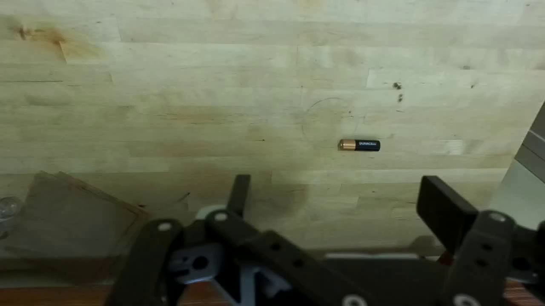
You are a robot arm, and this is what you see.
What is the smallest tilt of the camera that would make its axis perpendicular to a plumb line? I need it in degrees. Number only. 57
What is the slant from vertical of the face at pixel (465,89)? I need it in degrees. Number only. 90
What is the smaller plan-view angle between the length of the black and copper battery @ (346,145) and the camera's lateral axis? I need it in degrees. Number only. 3
